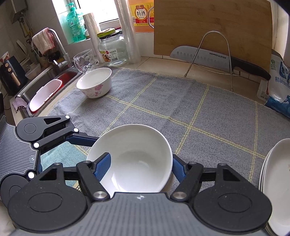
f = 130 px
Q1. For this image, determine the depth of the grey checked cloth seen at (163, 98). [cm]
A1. 32.1cm

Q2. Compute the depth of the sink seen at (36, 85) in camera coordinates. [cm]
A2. 78.7cm

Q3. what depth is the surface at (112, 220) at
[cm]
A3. 3.9cm

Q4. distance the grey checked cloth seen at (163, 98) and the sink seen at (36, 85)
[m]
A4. 1.007m

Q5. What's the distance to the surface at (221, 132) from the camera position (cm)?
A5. 23.2cm

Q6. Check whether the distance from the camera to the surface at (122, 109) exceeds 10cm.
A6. Yes

